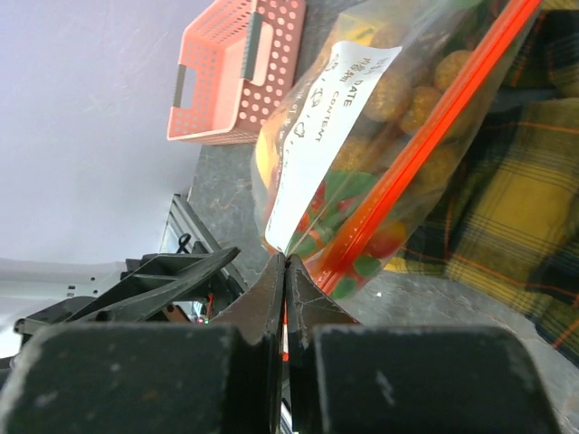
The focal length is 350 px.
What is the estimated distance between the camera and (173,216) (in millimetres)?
827

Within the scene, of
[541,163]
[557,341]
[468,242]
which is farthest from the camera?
[468,242]

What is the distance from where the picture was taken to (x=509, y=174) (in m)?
0.239

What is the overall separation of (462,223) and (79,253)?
0.794m

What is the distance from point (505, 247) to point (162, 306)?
221mm

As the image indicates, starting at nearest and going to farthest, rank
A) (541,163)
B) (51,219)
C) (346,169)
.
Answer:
(346,169) → (541,163) → (51,219)

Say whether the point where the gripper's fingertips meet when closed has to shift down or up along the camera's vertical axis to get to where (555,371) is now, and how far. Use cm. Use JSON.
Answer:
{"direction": "down", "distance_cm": 7.5}

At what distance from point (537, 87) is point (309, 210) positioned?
0.647 ft

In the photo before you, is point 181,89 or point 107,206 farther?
point 107,206

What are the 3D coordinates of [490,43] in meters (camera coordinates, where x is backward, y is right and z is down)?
(-0.131, 0.075, -0.065)

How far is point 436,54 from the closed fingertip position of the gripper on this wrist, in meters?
0.111

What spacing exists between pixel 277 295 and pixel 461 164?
223 mm

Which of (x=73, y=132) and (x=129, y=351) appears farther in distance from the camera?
(x=73, y=132)

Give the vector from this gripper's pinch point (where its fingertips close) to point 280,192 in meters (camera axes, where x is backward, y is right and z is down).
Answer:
(-0.005, -0.002, -0.028)

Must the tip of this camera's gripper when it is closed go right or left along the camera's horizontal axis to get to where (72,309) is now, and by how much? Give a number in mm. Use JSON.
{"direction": "left", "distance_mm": 192}

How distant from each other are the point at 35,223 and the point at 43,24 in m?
0.374

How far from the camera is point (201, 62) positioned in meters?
0.660

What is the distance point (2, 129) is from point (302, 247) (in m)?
0.725

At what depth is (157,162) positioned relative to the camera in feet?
2.571

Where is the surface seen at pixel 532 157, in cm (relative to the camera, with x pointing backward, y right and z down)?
(-22.8, 15.8, -3.9)

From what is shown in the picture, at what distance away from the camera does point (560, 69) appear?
0.212 m

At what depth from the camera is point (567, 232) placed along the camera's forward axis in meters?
0.203

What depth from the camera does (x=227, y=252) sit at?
7.98 inches

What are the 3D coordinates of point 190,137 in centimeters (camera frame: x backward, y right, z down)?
(-54.2, -15.2, -12.3)

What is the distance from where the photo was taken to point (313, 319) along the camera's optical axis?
0.262ft

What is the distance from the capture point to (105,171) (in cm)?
73.8

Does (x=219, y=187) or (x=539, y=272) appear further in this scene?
(x=219, y=187)
